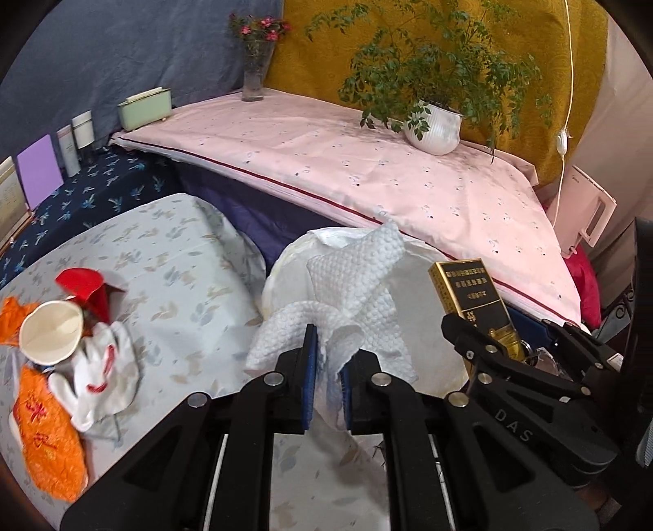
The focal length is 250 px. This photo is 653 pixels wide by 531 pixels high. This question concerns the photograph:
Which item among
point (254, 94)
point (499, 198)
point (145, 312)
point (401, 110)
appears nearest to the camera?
point (145, 312)

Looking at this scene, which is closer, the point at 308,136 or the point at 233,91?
the point at 308,136

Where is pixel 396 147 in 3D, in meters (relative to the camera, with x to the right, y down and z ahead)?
(0.174, -0.296, 0.568)

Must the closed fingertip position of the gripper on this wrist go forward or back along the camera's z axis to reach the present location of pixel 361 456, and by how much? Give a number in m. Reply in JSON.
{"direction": "forward", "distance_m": 0.033}

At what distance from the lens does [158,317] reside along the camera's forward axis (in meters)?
0.218

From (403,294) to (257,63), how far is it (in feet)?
3.395

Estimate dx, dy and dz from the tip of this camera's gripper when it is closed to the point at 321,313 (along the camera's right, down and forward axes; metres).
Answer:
(-0.002, -0.014, -0.020)

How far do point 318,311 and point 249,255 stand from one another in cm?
48.0

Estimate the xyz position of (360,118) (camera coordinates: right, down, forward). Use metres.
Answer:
(0.111, -0.495, 0.740)

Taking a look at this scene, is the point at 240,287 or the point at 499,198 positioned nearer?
the point at 240,287

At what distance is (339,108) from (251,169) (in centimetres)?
65.7

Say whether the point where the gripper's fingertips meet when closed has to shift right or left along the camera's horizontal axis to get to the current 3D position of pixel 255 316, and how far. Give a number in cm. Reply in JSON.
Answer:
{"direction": "left", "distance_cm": 7.3}

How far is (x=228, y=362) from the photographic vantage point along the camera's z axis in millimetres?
200

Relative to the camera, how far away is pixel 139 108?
0.517 metres

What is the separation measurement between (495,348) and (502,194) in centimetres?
57.9

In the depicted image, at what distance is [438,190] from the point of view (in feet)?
1.411

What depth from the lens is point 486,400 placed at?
7.4cm

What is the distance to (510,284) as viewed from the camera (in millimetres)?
286

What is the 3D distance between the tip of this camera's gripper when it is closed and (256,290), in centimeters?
45.2

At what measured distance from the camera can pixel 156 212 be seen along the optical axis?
1.113 ft

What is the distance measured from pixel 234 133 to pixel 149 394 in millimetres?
574

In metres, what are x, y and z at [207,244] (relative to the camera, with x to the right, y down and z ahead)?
(-0.157, -0.027, 0.302)

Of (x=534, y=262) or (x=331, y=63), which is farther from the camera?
(x=331, y=63)

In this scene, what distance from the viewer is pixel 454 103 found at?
54.2cm

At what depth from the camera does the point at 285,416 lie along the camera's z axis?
0.065m

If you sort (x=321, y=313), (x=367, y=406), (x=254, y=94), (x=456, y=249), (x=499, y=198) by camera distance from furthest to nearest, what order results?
(x=254, y=94), (x=499, y=198), (x=456, y=249), (x=321, y=313), (x=367, y=406)

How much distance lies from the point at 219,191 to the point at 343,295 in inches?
26.80
